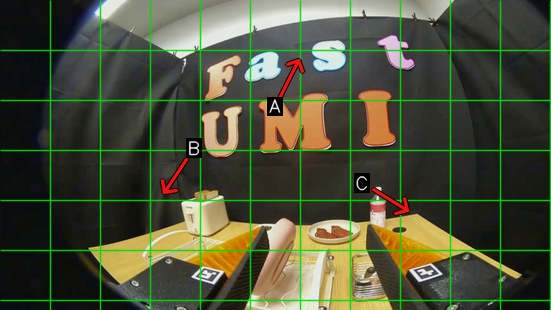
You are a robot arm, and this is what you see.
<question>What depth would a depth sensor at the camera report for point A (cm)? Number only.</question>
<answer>92.6</answer>
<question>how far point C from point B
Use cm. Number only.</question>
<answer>134.5</answer>
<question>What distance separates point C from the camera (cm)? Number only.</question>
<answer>70.5</answer>
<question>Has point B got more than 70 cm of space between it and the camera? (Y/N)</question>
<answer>Y</answer>
